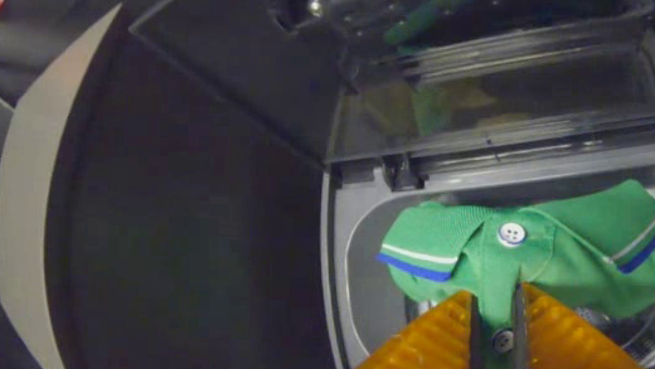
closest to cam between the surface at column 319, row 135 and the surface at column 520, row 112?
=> The surface at column 520, row 112 is nearer.
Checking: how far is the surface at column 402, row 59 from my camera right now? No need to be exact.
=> Estimated at 0.20 m.
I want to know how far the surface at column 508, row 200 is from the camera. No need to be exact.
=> About 0.30 m from the camera.
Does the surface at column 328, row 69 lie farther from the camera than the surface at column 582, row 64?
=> Yes.
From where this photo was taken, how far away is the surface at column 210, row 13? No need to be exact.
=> 0.19 m.
